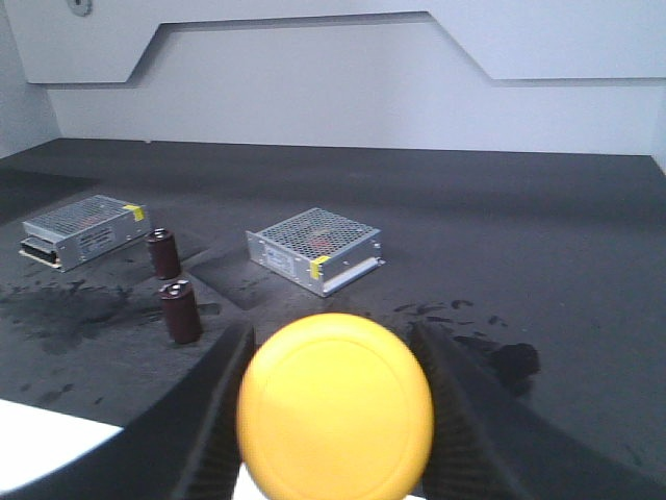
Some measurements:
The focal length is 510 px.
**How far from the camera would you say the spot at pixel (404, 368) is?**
4.2 in

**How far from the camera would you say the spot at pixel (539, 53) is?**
32.9 in

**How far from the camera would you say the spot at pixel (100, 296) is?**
22.1 in

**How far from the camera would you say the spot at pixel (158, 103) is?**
43.7 in

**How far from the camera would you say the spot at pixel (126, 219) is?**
26.3 in

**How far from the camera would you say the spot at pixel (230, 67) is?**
40.2 in

